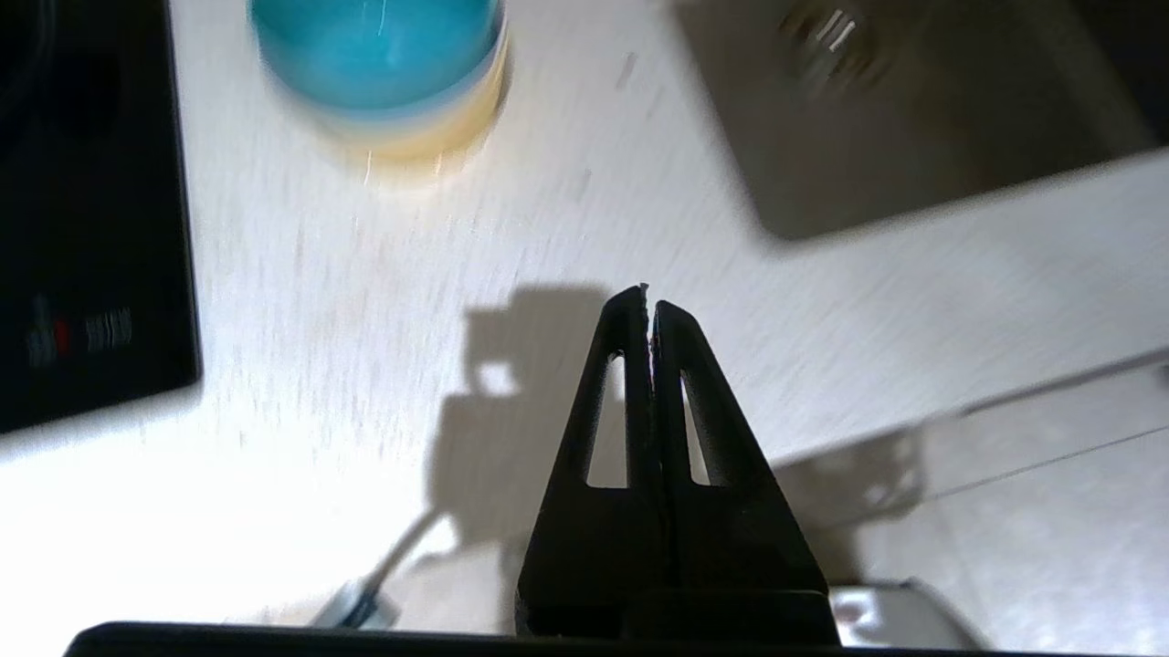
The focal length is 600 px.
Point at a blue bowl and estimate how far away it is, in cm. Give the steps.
Pixel: (363, 53)
Opposite edges: (262, 55), (487, 55)
Size in the image = 487 - 262 = 225 px
True size ≈ 10.2 cm
Distance = focal length * true size / size in the image = 600 * 10.2 / 225 = 27.2 cm
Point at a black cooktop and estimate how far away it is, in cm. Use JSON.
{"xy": [99, 334], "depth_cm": 29.7}
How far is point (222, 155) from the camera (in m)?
0.334
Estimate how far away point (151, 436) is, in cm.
28.6
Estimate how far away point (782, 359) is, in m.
0.299
